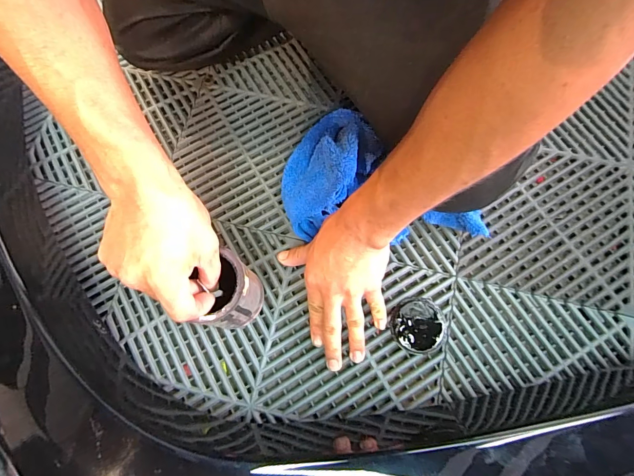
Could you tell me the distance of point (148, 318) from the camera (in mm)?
428

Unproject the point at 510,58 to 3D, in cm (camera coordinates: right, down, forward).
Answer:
(10.1, -9.3, 18.4)

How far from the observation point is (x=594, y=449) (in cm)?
28.5

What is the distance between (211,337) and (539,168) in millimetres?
475

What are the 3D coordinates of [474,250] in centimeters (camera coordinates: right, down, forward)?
(19.8, 1.6, 44.4)

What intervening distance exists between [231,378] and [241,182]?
0.248 metres

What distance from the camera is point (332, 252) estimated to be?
36.1 centimetres

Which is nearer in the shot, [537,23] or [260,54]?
[537,23]

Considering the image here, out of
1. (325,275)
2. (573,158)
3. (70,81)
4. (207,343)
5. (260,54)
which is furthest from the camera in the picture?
(260,54)

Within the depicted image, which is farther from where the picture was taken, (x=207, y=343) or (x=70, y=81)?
(x=207, y=343)

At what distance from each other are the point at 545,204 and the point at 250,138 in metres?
0.402

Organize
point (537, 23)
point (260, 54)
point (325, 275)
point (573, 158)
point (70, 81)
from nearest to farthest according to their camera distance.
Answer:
point (537, 23), point (70, 81), point (325, 275), point (573, 158), point (260, 54)

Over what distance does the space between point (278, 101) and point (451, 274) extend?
1.110ft

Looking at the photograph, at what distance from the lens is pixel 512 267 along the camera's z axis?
436 mm

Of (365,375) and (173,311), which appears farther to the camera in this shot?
(365,375)

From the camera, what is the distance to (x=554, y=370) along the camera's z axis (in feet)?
1.291

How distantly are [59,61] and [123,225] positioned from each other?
11.8cm

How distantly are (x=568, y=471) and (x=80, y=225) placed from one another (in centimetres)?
58.1

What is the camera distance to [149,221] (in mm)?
274

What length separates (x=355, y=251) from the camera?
35.3 cm

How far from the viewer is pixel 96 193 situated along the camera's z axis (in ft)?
1.573

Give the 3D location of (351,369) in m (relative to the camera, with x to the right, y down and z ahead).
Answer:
(0.040, 0.151, 0.407)

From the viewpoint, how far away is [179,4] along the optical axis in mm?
406
